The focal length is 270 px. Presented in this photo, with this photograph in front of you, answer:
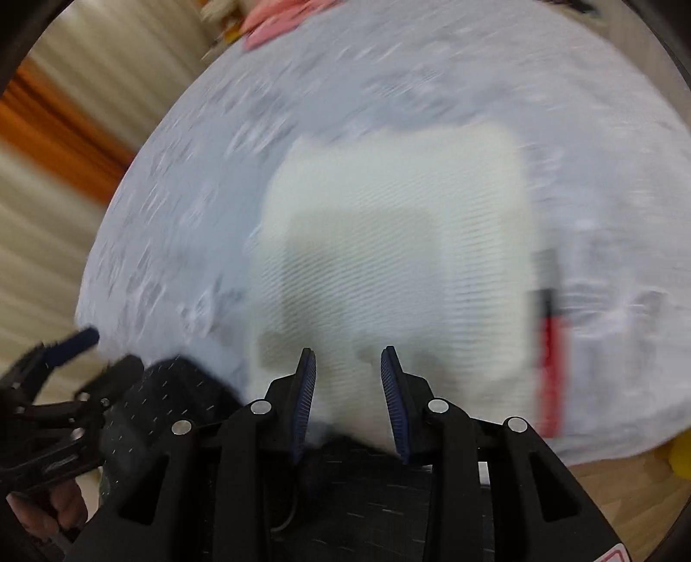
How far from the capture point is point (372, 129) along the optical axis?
0.284 metres

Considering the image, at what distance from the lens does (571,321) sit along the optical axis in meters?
0.160

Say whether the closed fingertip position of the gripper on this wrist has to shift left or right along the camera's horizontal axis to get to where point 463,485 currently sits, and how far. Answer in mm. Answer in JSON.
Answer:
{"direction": "right", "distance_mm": 26}

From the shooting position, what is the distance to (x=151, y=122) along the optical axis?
1.083 m

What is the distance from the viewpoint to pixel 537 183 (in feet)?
0.662

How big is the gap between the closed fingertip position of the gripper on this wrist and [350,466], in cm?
10.5

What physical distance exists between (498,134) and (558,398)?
276mm

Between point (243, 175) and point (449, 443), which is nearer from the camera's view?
point (449, 443)

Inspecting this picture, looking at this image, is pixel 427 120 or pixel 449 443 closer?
pixel 449 443

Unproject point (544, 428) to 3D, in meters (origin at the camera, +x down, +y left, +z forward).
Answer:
(0.105, -0.150, 0.142)

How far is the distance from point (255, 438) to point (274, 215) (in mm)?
172

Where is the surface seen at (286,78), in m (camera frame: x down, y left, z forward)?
(-0.452, 0.130, 0.426)

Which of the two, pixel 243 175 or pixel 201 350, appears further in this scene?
pixel 243 175

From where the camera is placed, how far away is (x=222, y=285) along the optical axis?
0.279m

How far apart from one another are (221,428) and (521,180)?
29.7cm

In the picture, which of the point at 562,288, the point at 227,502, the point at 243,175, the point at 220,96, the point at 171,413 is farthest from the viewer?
the point at 220,96

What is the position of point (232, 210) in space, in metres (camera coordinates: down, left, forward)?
(-0.104, 0.150, 0.316)

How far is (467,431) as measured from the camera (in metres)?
0.064

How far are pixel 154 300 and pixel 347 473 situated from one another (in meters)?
0.348

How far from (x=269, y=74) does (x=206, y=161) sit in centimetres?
31.3

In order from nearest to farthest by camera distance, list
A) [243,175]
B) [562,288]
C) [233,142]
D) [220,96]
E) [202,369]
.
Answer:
[562,288], [202,369], [243,175], [233,142], [220,96]

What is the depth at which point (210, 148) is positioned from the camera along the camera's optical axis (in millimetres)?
408

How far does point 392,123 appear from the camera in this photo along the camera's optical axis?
0.916 feet

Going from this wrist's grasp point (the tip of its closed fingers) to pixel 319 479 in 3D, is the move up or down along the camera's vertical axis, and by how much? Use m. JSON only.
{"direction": "down", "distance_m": 0.117}

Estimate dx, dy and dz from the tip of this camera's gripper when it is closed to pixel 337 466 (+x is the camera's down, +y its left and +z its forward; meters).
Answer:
(0.100, 0.009, 0.047)

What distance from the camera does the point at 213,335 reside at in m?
0.262

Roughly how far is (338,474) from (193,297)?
25.6 centimetres
